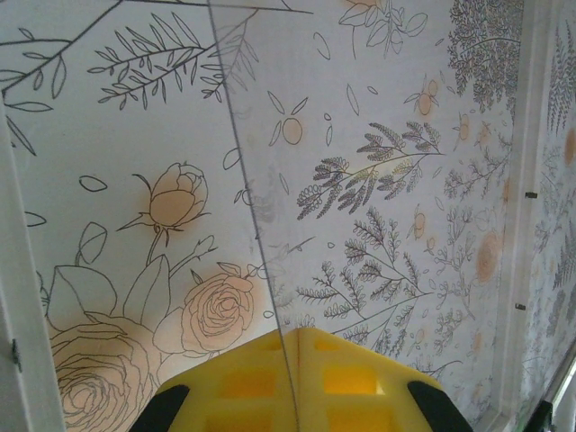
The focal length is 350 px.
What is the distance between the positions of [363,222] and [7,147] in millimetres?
124

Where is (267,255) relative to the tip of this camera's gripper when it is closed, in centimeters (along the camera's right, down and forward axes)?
(-1.0, -2.1, 2.9)

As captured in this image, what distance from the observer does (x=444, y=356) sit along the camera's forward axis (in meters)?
0.229

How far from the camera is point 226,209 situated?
0.359ft

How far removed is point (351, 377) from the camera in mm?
72

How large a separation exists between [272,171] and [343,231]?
0.045 meters

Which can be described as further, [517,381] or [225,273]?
[517,381]

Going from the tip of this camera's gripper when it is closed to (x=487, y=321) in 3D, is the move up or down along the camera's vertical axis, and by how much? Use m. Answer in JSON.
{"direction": "down", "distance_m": 0.049}

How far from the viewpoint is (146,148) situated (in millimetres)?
91

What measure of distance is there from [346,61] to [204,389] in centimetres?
12.3

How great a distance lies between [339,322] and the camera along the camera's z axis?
15.3 centimetres

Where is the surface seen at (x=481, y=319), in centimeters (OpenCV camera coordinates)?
(14.5, 7.8, 26.5)

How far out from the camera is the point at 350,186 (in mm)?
146

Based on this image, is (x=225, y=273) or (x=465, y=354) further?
(x=465, y=354)

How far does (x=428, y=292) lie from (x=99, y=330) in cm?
17.3

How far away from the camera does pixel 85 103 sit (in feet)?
0.267

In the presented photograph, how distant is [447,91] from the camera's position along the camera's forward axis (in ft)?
0.620

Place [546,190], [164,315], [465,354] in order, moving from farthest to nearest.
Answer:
[546,190], [465,354], [164,315]

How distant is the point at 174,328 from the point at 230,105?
68 mm

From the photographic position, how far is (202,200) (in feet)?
0.341

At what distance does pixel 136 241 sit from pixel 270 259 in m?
0.046

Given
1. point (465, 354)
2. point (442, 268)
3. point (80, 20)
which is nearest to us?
point (80, 20)

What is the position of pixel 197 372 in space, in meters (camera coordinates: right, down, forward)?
(-0.018, 0.031, 0.069)

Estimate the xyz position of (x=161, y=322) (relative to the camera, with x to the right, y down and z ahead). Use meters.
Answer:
(-0.037, 0.030, 0.100)

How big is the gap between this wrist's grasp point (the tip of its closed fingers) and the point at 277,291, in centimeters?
3.5

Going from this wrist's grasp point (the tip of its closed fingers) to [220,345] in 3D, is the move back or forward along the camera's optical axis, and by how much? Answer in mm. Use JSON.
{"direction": "forward", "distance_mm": 21}
